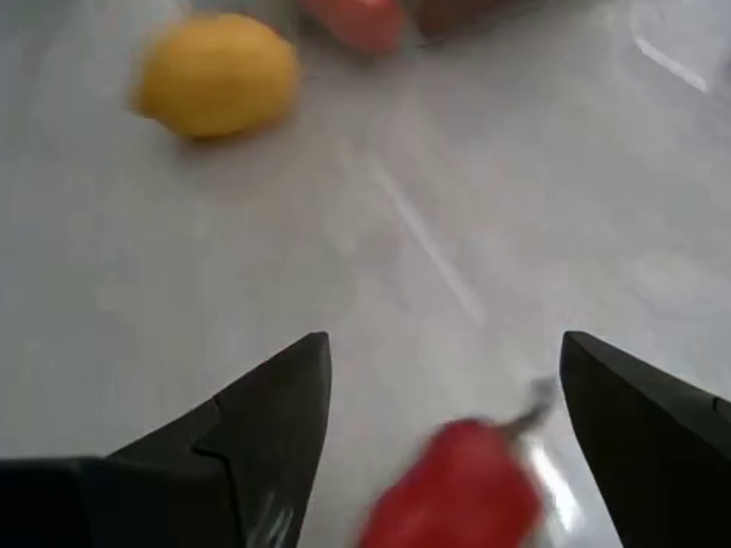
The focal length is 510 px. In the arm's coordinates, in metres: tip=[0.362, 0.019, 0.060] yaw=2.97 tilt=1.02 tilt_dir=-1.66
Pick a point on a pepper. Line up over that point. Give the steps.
Pepper: at (461, 503)
Where the gripper would land: (455, 445)
Gap right in the picture ≈ 0.001 m
Gap up in the picture ≈ -0.017 m
Picture right, in the arm's axes = (cos(yaw), sin(yaw)) = (cos(2.97), sin(2.97)) = (-0.985, 0.171)
Picture up, in the arm's axes = (-sin(yaw), cos(yaw)) = (-0.171, -0.985)
Move = gap right × picture right + gap up × picture up = 0.001 × (-0.985, 0.171) + (-0.017) × (-0.171, -0.985) = (0.002, 0.017) m
Goal = tip + move = (0.362, 0.019) + (0.002, 0.017) = (0.364, 0.036) m
Length of the move = √(0.002² + 0.017²) = 0.017 m
Already lined up (within 0.02 m)? 0.017 < 0.02, so yes
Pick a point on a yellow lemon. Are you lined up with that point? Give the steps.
Yellow lemon: at (222, 71)
Where the gripper would land: (455, 445)
Gap right in the picture ≈ -0.093 m
Gap up in the picture ≈ 0.160 m
Picture right, in the arm's axes = (cos(yaw), sin(yaw)) = (cos(2.97), sin(2.97)) = (-0.985, 0.171)
Picture up, in the arm's axes = (-sin(yaw), cos(yaw)) = (-0.171, -0.985)
Move = gap right × picture right + gap up × picture up = -0.093 × (-0.985, 0.171) + 0.160 × (-0.171, -0.985) = (0.064, -0.174) m
Goal = tip + move = (0.362, 0.019) + (0.064, -0.174) = (0.426, -0.155) m
Length of the move = √(0.064² + (-0.174)²) = 0.185 m
Lined up (within 0.02 m)? 0.185 ≥ 0.02, so no
